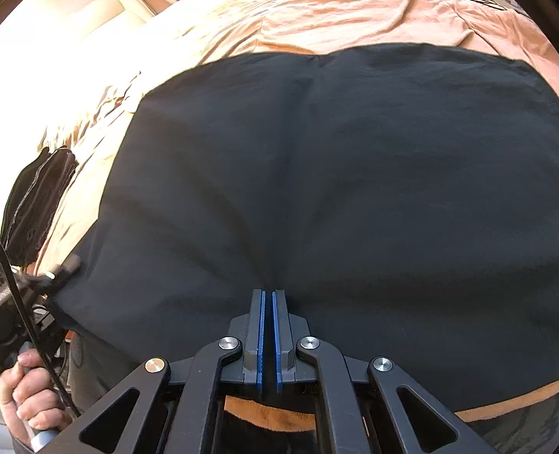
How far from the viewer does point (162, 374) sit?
0.055 meters

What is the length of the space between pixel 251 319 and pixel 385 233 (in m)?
0.082

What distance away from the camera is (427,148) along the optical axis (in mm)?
125

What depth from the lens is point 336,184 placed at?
0.460 feet

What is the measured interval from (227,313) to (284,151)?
0.111 metres

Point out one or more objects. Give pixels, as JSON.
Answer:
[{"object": "orange-brown blanket", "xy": [347, 18]}, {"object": "folded dark garment", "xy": [36, 207]}]

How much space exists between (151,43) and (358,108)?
912 millimetres

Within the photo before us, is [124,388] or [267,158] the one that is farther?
[267,158]

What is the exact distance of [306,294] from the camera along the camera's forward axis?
0.404 feet

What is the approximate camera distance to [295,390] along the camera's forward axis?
0.204 ft

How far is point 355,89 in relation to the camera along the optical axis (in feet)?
0.527

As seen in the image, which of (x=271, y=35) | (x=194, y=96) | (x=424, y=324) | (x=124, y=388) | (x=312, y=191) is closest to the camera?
(x=124, y=388)

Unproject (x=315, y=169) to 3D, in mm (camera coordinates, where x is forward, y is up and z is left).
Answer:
(149, 36, -23)

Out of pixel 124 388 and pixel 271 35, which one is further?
pixel 271 35

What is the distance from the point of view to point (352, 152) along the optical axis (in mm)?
143

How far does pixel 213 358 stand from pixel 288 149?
13.8 centimetres

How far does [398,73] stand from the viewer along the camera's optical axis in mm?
155

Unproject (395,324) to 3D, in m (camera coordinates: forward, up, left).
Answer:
(0.104, -0.048, -0.059)
